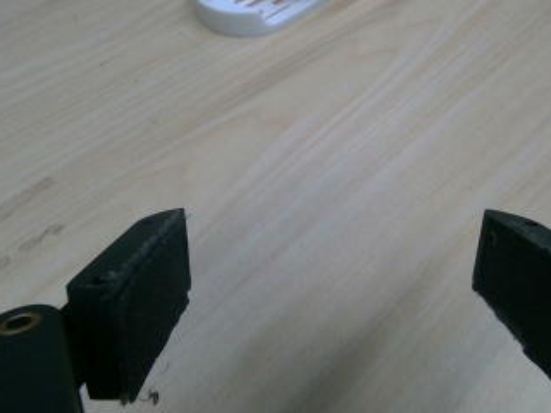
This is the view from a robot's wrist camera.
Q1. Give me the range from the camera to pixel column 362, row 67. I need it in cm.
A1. ~20.0cm.

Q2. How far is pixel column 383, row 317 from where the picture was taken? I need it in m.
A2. ~0.135m.

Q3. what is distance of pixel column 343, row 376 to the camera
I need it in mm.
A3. ~127mm.

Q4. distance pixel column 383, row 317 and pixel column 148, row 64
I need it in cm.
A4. ~18.1cm.

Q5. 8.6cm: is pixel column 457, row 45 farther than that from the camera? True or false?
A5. True.

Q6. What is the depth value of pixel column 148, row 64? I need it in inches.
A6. ~8.4in.

